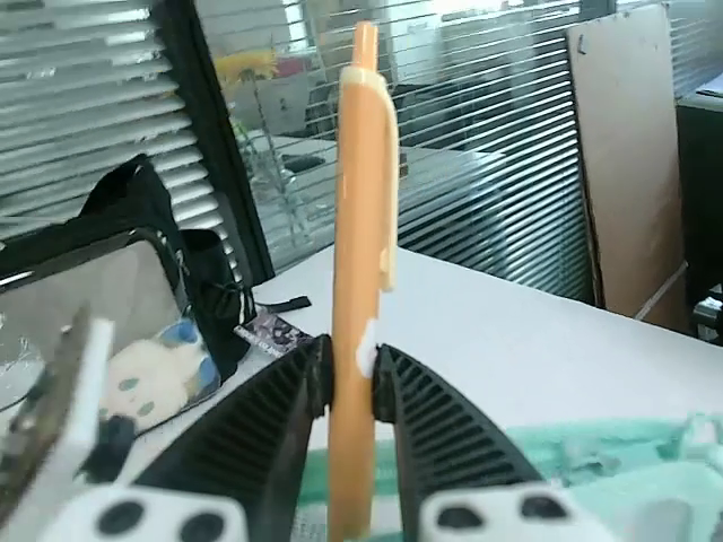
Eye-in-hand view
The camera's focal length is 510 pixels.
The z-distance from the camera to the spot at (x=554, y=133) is 127 cm.
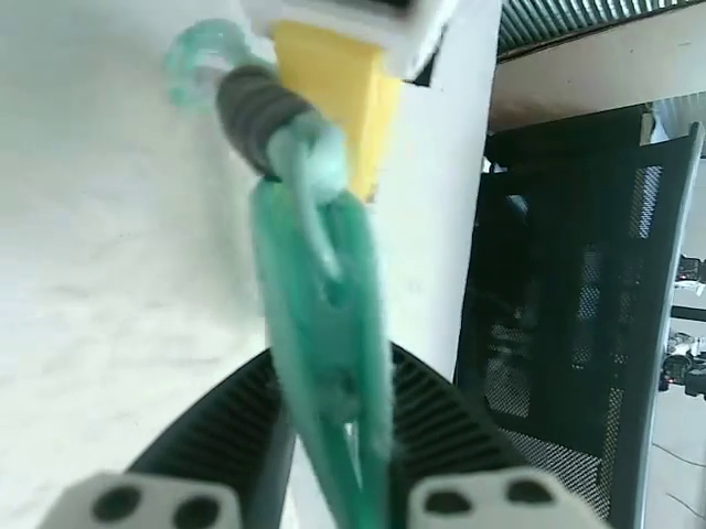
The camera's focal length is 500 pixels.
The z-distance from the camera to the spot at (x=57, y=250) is 22 cm.
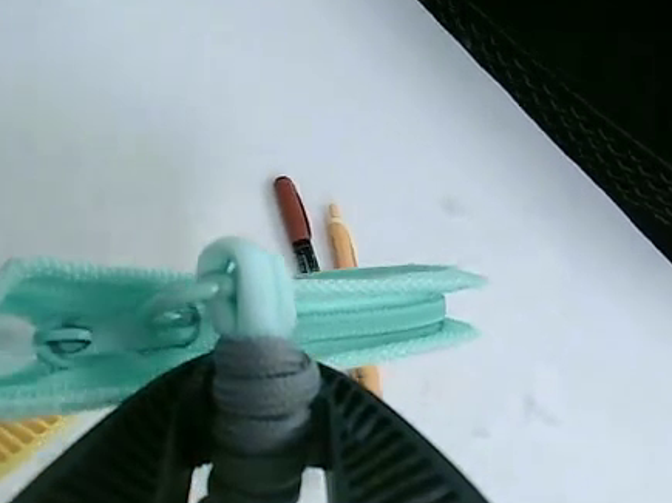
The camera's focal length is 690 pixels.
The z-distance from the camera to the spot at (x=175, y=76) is 43 cm.
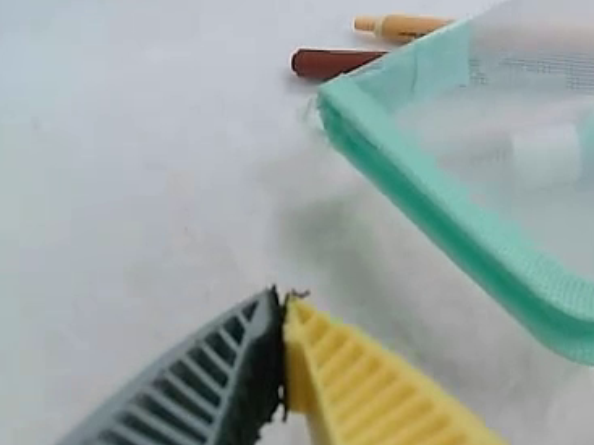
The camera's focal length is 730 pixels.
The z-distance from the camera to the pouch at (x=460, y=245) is 20 cm.
